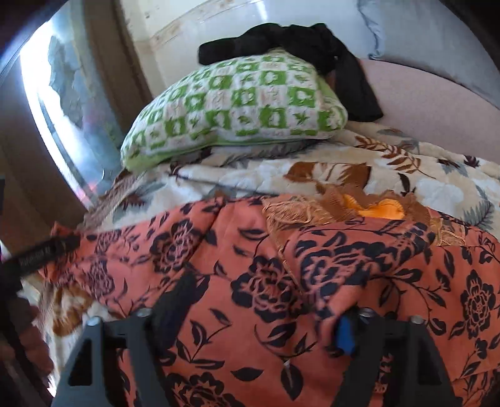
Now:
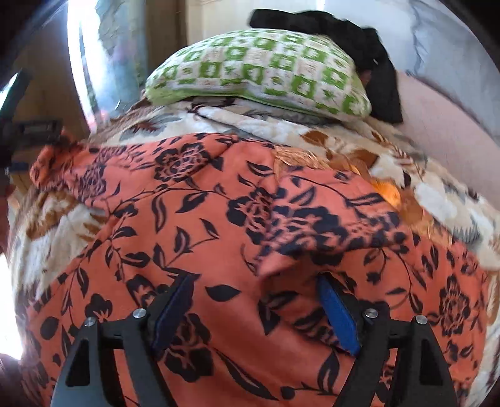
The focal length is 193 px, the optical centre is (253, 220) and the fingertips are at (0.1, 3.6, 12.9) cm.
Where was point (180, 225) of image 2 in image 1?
[193, 318]
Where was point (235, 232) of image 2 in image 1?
[245, 314]
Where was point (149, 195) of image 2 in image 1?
[155, 292]
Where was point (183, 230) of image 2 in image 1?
[197, 322]
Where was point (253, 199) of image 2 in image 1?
[254, 274]
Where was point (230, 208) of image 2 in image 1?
[234, 290]
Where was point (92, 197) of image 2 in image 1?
[105, 296]
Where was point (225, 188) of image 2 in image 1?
[224, 266]
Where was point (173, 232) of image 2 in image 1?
[189, 326]
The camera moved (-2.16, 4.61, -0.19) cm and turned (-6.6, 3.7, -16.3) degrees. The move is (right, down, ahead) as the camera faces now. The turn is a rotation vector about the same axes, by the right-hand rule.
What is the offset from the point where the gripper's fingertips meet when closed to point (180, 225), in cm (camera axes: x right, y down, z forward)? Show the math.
In image 1: (193, 318)
Lens distortion: too large to triangulate
Depth ≈ 15.6 cm
Right of the camera ≈ -6.2 cm
Down from the camera ≈ 0.4 cm
Offset = (right, down, depth) − fingertips = (-6.2, 0.4, 15.6) − (0.1, 3.6, 12.9) = (-6.3, -3.2, 2.7) cm
Between the fingers? no
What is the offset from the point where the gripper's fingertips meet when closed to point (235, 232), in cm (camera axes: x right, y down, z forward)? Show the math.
In image 1: (245, 314)
Lens distortion: too large to triangulate
Depth ≈ 15.7 cm
Right of the camera = (x − centre x) × depth / focal length = (235 − 253) × 15.7 / 193 = -1.5 cm
Down from the camera = (y − centre y) × depth / focal length = (232 − 220) × 15.7 / 193 = 1.0 cm
Offset = (right, down, depth) − fingertips = (-1.5, 1.0, 15.7) − (0.1, 3.6, 12.9) = (-1.6, -2.6, 2.8) cm
Between the fingers? no
